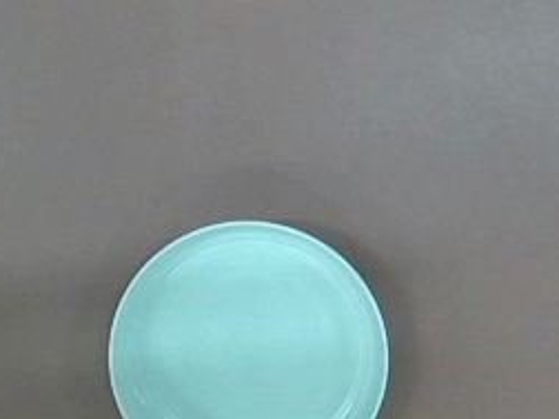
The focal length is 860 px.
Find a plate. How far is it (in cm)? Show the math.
Pixel: (249, 349)
Edge pixels: (109, 359), (387, 359)
Apparent span = 387 - 109 = 278 px
Physical span ≈ 19.7 cm
Depth = focal length · physical span / apparent span = 860 · 19.7 / 278 = 60.9 cm
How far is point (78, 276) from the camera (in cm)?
63.0
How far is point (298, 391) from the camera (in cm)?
62.7
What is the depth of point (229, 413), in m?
0.627
